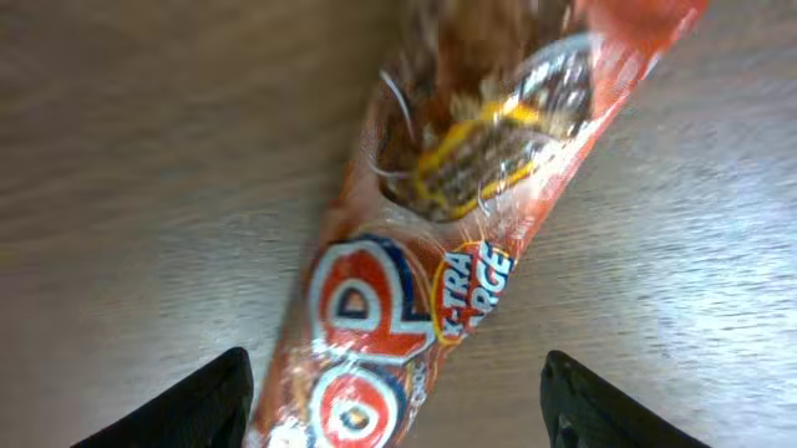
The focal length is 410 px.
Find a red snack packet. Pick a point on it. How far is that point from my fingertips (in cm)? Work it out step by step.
Where the fingertips would meet: pixel (394, 370), depth ≈ 9.5 cm
Red snack packet: pixel (513, 75), depth ≈ 8.2 cm
Ahead = object depth − fingertip depth = 8.2 − 9.5 = -1.3 cm
Right of the fingertips ≈ 2.4 cm
Down from the fingertips ≈ -6.5 cm
Total distance = √(ahead² + right² + down²) = √((-1.3)² + 2.4² + (-6.5)²) = 7.0 cm
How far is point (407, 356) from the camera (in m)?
0.102
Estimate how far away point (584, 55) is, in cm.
8.1
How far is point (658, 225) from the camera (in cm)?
9.9
